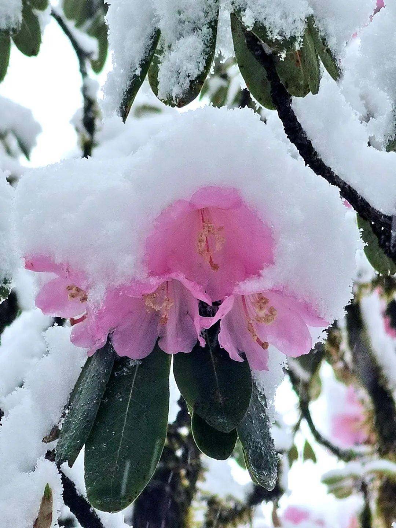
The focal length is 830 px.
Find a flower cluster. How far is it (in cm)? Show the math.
Pixel: (186, 281)
Edge pixels: (36, 300), (310, 307)
Size in pixels = sqrt((310 - 36)^2 + (307 - 300)^2) = 274 px
Real size ≈ 13.2 cm
Depth = focal length * real size / size in pixels = 830 * 13.2 / 274 = 40.0 cm
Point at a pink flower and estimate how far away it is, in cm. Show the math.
Pixel: (147, 318)
Edge pixels: (70, 337), (210, 301)
Size in pixels = sqrt((210 - 70)^2 + (337 - 301)^2) = 145 px
Real size ≈ 7.1 cm
Depth = focal length * real size / size in pixels = 830 * 7.1 / 145 = 40.6 cm
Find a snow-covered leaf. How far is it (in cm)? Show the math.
Pixel: (128, 432)
Edge pixels: (104, 510), (156, 345)
Size in pixels = sqrt((156 - 104)^2 + (510 - 345)^2) = 173 px
Real size ≈ 8.4 cm
Depth = focal length * real size / size in pixels = 830 * 8.4 / 173 = 40.3 cm
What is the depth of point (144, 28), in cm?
41.7
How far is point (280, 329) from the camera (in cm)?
41.7
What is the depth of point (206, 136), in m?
0.375
